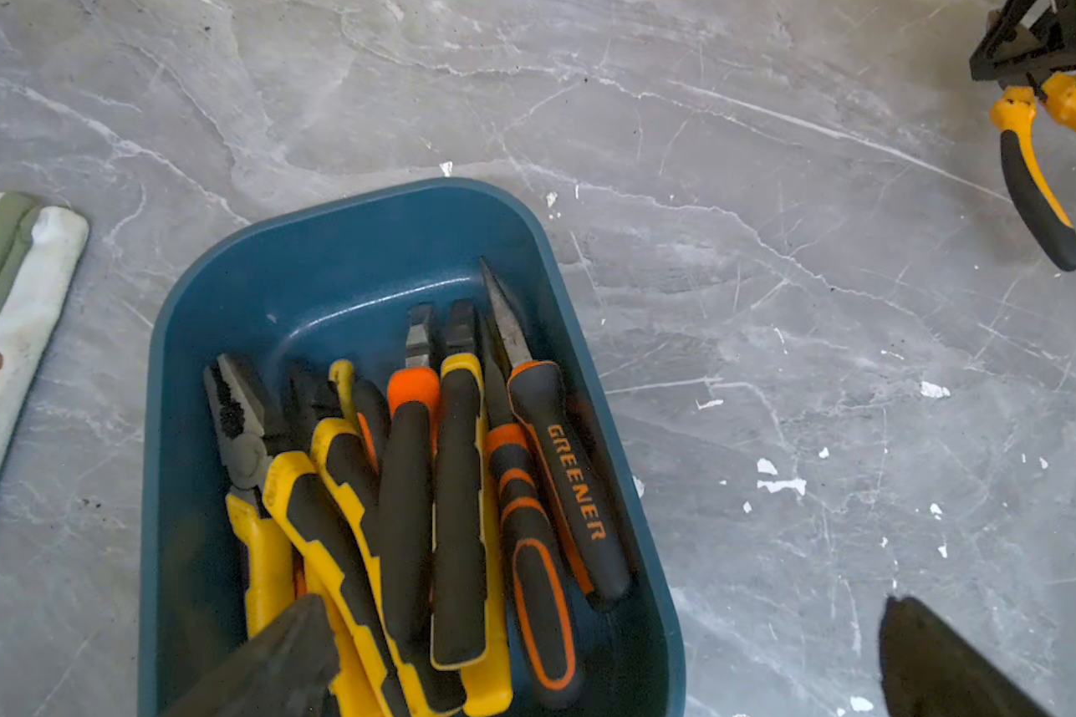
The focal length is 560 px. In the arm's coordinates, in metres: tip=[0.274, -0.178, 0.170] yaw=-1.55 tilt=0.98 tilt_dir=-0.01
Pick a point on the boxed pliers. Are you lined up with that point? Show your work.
Boxed pliers: pixel (461, 503)
Spot straight below the gripper: (582, 636)
Offset right in the picture ≈ -0.042 m
Offset up in the picture ≈ 0.038 m
Picture right, in the arm's axes = (cos(yaw), sin(yaw)) = (cos(-1.55), sin(-1.55)) = (0.021, -1.000)
Picture up, in the arm's axes = (-sin(yaw), cos(yaw)) = (1.000, 0.021)
Move = offset right × picture right + offset up × picture up = -0.042 × (0.021, -1.000) + 0.038 × (1.000, 0.021) = (0.037, 0.043) m
Target = tip + move = (0.274, -0.178) + (0.037, 0.043) = (0.311, -0.135) m
Length of the move = √(0.037² + 0.043²) = 0.057 m
Lined up (within 0.02 m)? 0.057 ≥ 0.02, so no
